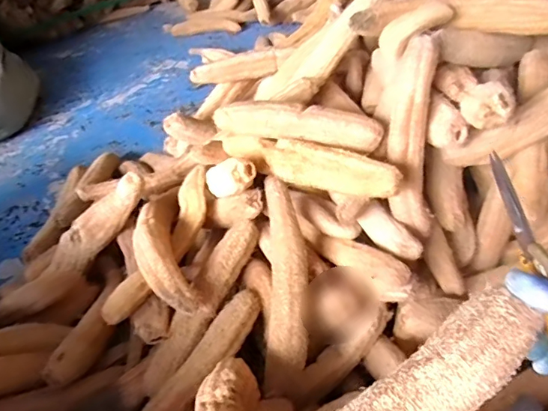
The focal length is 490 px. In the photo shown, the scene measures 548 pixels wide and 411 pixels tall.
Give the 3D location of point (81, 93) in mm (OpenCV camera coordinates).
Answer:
(-875, -508, 2245)

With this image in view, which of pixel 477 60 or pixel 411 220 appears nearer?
pixel 411 220

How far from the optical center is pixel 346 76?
1250 millimetres

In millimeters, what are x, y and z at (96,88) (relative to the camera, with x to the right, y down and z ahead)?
(-819, -539, 2277)

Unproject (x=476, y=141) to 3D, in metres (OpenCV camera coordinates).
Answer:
(0.376, -0.118, 0.896)

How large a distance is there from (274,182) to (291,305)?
0.235m

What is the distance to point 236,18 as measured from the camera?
2663 millimetres

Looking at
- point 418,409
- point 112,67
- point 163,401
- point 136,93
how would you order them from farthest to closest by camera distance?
1. point 112,67
2. point 136,93
3. point 163,401
4. point 418,409

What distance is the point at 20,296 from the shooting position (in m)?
1.070

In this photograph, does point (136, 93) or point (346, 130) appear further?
point (136, 93)

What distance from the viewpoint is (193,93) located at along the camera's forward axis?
6.742ft

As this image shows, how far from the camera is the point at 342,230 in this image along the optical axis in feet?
3.010

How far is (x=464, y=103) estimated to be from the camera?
822 millimetres

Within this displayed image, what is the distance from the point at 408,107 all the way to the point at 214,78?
652mm

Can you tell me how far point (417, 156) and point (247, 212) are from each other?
0.363 meters

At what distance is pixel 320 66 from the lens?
3.604ft

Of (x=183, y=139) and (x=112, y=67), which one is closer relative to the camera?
(x=183, y=139)

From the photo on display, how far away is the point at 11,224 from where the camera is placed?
4.975ft

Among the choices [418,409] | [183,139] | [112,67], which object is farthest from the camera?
[112,67]

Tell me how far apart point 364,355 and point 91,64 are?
224.8 cm

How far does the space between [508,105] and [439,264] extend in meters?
0.305

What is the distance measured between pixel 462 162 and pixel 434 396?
675mm

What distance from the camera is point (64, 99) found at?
2.221 m
